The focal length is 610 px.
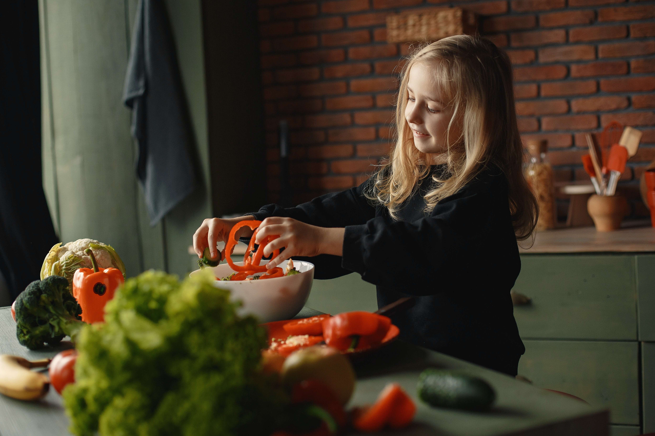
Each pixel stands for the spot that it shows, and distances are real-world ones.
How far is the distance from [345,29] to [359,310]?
1.29 metres

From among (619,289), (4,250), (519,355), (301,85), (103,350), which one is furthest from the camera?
(301,85)

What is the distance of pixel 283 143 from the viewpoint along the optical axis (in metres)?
2.69

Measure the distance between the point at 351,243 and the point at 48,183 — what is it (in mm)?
2094

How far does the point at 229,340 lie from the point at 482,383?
30 cm

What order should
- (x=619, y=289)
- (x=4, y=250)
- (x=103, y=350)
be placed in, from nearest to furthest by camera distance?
(x=103, y=350) < (x=619, y=289) < (x=4, y=250)

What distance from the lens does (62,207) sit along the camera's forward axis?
2.68 m

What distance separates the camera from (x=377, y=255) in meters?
1.04

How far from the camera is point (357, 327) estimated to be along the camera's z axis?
2.92ft

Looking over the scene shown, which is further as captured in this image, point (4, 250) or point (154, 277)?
point (4, 250)

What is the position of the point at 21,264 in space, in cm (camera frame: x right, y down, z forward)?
(-119, 18, 238)

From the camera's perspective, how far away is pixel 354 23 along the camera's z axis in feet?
8.97

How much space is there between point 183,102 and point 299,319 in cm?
161

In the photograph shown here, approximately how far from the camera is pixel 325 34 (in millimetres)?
2777

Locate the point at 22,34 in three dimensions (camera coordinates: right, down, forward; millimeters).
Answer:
(-1194, -720, 2396)

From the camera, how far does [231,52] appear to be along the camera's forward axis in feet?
8.57

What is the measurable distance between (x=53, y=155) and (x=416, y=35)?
1.64 metres

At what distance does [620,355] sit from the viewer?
77.8 inches

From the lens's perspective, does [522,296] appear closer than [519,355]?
No

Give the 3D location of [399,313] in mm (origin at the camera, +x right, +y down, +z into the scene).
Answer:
(160, 212, 1356)

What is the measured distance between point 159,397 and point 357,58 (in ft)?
7.72

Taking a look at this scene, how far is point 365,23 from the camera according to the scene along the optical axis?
2719 mm
